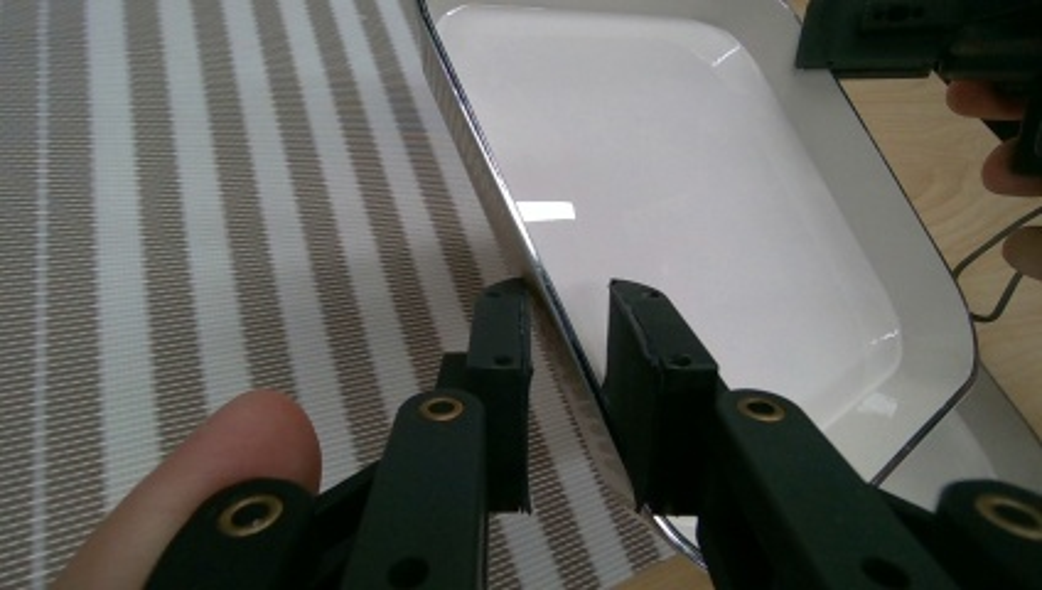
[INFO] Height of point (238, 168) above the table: 0 cm
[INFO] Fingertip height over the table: 7 cm
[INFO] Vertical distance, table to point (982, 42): 12 cm
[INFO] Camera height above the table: 16 cm
